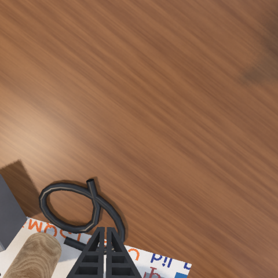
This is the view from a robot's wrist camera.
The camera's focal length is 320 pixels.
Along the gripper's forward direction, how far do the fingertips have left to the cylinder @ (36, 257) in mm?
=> 88 mm along the approach axis.
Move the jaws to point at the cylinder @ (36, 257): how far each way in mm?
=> Slide 58 mm to the left and 104 mm down.
